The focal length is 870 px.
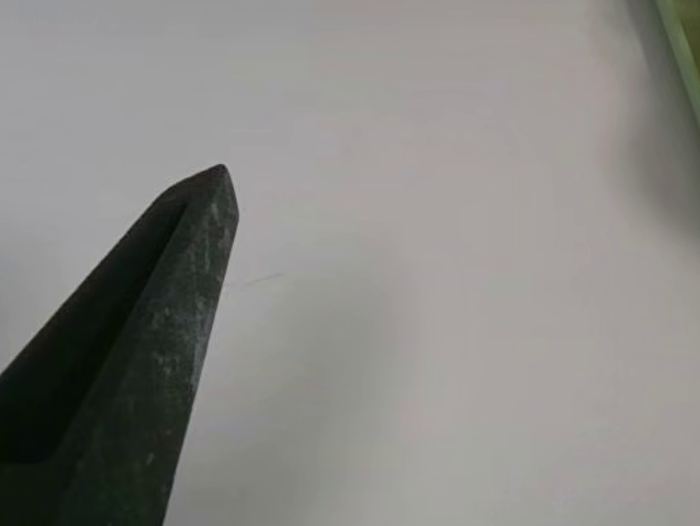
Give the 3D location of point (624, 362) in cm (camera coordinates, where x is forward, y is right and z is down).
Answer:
(25.1, 8.2, 3.0)

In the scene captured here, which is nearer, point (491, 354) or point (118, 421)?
point (118, 421)

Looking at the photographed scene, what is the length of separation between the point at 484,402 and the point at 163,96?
0.140 metres

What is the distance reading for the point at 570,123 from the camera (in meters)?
0.279

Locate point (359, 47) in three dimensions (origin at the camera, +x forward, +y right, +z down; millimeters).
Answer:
(290, 4, -72)

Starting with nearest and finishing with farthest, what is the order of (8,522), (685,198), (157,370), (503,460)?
(8,522) < (157,370) < (503,460) < (685,198)

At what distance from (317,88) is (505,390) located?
0.377 ft

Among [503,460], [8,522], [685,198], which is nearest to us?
[8,522]

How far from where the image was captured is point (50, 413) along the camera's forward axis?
0.086m

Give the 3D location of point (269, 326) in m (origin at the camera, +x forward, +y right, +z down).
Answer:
(0.260, -0.022, 0.018)

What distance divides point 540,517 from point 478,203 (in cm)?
9.6

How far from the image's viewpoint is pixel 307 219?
0.270m

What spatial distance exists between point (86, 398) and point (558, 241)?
0.201 m

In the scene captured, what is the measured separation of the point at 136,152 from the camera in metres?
0.280

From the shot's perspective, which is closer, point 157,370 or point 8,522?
point 8,522

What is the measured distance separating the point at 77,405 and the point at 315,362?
0.556 ft

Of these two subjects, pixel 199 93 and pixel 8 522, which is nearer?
pixel 8 522

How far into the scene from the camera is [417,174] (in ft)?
0.900

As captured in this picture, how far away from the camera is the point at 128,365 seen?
90 mm

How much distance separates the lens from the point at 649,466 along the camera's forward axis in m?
0.241

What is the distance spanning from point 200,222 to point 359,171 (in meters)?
0.164

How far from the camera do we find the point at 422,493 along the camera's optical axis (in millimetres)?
242

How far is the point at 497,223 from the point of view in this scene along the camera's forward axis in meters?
0.268
